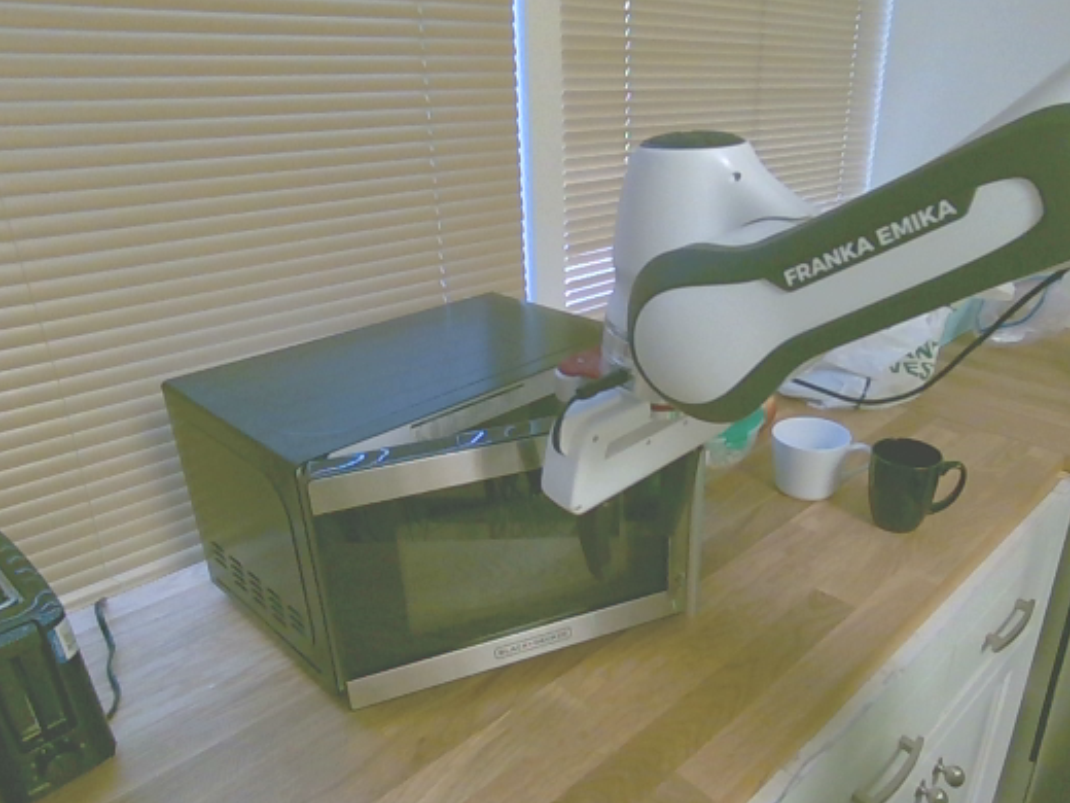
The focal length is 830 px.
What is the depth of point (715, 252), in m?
0.426
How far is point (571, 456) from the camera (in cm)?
56.6
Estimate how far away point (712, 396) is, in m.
0.437
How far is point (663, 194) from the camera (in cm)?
51.0
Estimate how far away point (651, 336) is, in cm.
44.3
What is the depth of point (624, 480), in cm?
61.1
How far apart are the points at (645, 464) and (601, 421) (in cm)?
7.7
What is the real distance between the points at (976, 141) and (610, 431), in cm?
29.2
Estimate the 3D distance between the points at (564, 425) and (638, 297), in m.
0.126
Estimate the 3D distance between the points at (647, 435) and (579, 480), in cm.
7.2
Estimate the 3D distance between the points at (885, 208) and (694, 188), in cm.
16.0
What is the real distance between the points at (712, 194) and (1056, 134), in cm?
21.1
